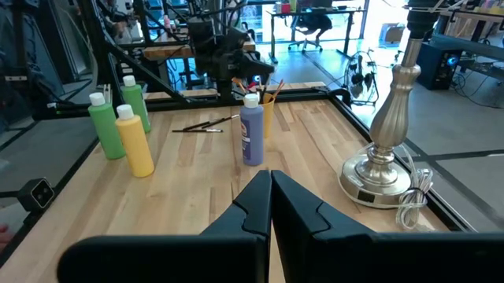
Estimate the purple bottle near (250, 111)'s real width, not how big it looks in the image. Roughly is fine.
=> Approx. 5 cm
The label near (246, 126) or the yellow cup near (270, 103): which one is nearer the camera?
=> The label
